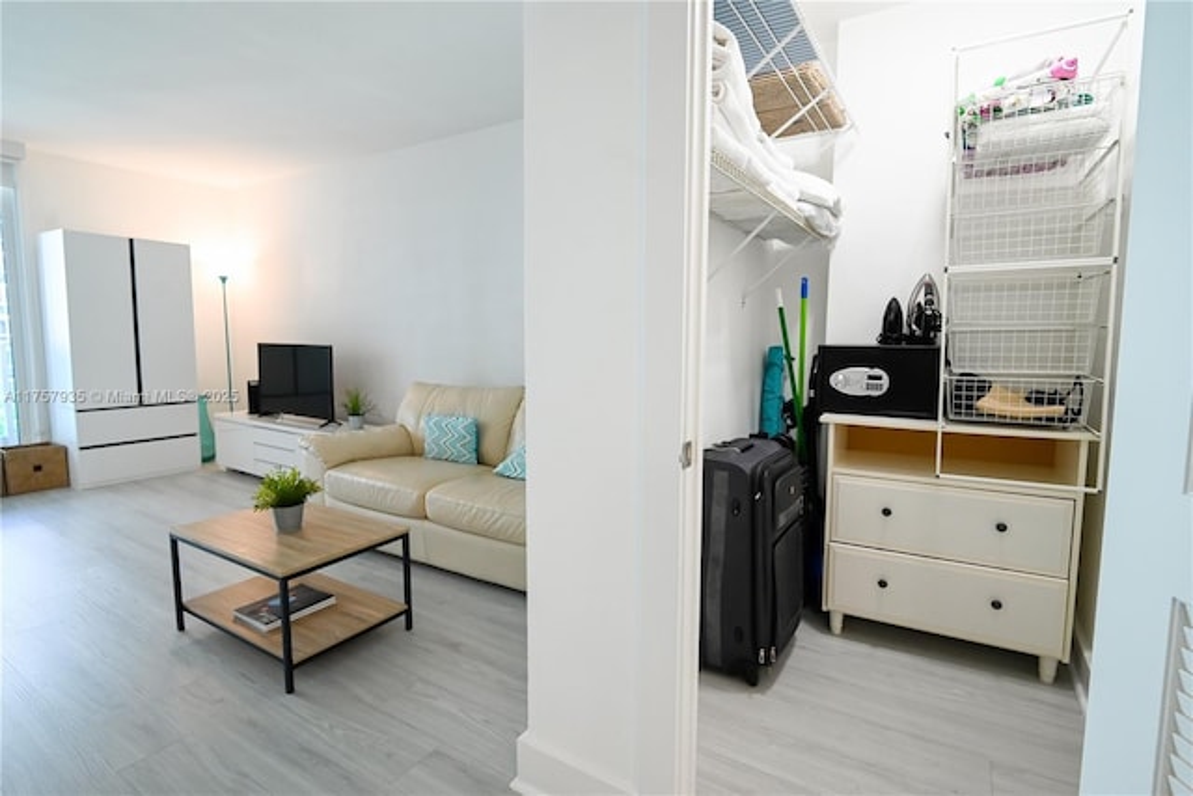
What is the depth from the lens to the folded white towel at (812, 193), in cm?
217.0
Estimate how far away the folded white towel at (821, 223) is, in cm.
223.9
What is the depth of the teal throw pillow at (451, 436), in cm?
344.9
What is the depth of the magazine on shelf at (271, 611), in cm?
218.2
